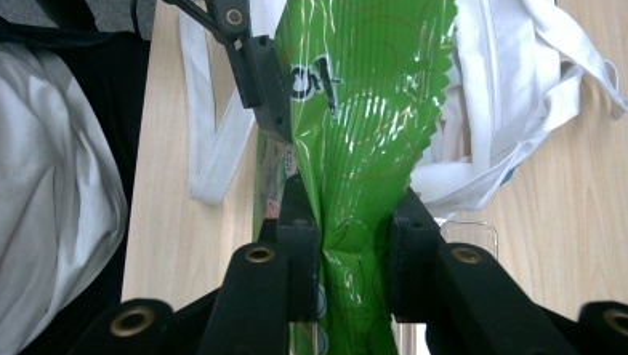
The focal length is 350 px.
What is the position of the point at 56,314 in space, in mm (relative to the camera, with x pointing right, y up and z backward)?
(-252, -134, -337)

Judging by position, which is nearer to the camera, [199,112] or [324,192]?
[324,192]

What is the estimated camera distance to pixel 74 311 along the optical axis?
34.6cm

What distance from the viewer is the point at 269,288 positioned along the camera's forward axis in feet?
0.20

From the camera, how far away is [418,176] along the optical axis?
0.824 ft

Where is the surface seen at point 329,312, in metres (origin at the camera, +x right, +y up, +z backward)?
(0.004, -0.033, -0.084)

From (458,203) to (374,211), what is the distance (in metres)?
0.17

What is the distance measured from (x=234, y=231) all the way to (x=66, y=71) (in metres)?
0.26

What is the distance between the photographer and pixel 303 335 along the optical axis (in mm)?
87

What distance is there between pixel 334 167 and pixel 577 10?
0.43m

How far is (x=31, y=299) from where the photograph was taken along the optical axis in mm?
302

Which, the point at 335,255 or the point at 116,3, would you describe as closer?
the point at 335,255

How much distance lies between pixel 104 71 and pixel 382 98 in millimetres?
428

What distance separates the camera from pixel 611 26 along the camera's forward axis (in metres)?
0.37

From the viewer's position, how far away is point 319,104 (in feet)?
0.25

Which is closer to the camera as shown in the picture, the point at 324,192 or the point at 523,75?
the point at 324,192

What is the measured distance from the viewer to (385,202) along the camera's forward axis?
81mm

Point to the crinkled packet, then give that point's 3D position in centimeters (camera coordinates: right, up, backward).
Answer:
[358, 131], at (1.0, 1.0, -7.8)
